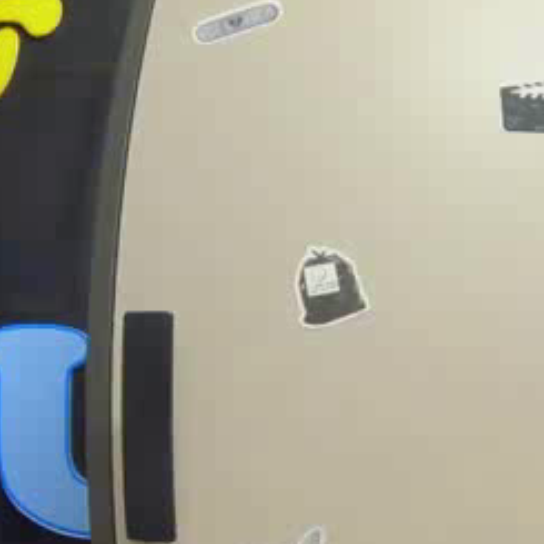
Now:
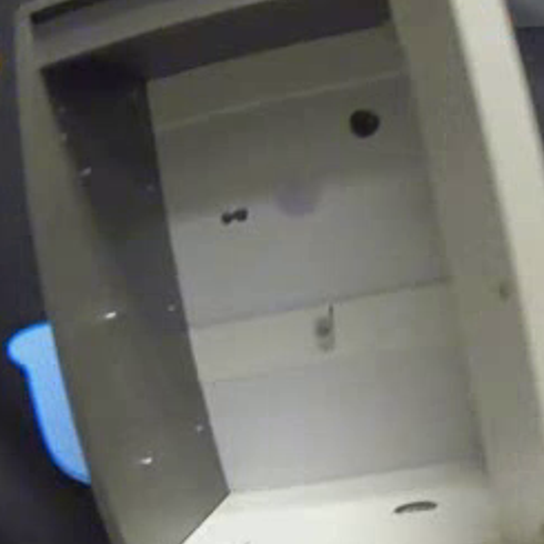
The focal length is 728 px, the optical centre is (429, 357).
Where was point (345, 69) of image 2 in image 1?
hidden
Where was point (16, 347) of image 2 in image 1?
out of view
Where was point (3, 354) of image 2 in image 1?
out of view
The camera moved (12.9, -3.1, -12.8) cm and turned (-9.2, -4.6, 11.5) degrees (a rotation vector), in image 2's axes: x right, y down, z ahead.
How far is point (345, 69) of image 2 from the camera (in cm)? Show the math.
Same point in image 1: hidden, so can't triangulate
Estimated depth ≈ 79.0 cm
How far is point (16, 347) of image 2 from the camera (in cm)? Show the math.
Same point in image 1: out of view, so can't triangulate
Estimated depth ≈ 95.1 cm
